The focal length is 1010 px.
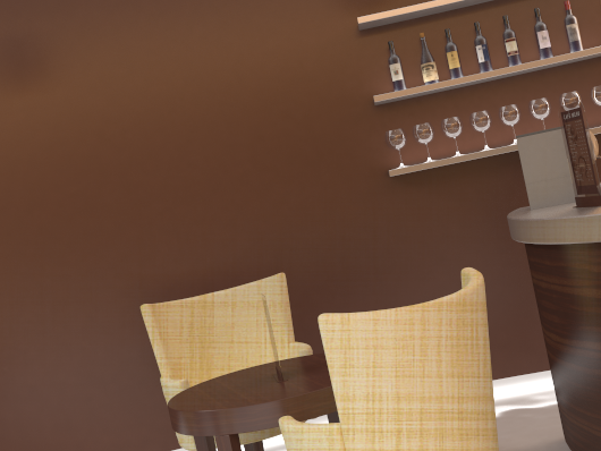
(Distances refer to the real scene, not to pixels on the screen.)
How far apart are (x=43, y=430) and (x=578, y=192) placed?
3.24 metres

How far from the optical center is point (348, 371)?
2.98 m

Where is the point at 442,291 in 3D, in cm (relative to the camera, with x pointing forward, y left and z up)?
(583, -83, -38)

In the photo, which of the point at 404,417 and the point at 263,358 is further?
the point at 263,358

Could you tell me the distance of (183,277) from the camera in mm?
5774

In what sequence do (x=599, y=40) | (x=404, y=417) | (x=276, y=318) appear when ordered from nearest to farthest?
(x=404, y=417), (x=276, y=318), (x=599, y=40)

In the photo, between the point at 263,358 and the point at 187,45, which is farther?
the point at 187,45

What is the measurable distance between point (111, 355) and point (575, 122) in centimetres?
300

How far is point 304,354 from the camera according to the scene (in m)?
4.64

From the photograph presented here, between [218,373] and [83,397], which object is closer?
[218,373]

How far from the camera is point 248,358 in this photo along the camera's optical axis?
5048 mm

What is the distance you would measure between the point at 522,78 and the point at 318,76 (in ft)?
3.83

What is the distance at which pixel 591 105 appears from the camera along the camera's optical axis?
560 centimetres

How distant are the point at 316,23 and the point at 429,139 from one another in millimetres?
949

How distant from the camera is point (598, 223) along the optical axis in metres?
3.50

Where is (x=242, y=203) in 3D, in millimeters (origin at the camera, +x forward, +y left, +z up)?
(5809, 336, 129)

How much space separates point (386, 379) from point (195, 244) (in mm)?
2960

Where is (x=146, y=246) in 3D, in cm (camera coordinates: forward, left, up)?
(574, 87, -12)

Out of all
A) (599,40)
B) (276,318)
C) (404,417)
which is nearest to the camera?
(404,417)

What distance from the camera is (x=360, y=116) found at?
581cm

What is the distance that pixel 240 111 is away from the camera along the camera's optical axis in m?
5.80

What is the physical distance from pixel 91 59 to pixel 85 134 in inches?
16.8

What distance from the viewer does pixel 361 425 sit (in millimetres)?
3001
